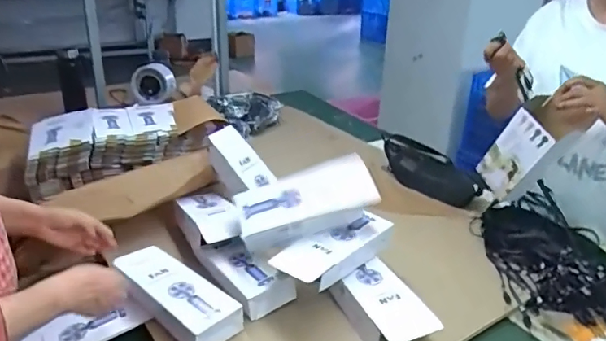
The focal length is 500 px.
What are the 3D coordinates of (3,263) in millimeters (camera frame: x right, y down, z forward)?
(-447, 138, 734)

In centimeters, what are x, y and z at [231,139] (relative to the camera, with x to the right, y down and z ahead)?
(-16.0, -6.9, 111.2)

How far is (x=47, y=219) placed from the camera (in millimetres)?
905

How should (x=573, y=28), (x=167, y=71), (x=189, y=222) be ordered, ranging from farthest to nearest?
(x=167, y=71) > (x=573, y=28) > (x=189, y=222)

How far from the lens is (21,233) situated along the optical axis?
0.911 meters

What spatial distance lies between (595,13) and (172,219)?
1.043 m

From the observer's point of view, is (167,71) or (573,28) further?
(167,71)

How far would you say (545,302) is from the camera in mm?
950

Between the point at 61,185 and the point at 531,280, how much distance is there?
1.052 meters

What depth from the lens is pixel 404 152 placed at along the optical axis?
1.364 meters

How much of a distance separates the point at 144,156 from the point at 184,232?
0.312 metres

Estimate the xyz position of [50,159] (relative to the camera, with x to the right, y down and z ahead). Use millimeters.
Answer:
(-585, -24, 1136)

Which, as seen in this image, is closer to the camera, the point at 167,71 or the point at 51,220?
the point at 51,220

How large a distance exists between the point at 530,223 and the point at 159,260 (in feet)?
2.598

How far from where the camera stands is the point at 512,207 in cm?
121.5

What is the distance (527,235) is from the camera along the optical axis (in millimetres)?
1082

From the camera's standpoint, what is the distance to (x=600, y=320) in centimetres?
92.0

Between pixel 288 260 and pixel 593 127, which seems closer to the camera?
pixel 288 260

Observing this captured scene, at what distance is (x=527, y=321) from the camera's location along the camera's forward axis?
912 mm

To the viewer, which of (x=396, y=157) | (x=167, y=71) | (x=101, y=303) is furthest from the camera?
(x=167, y=71)

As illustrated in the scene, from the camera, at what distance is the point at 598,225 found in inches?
45.78

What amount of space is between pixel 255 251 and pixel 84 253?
33.1cm

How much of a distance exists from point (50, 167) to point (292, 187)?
0.611 m
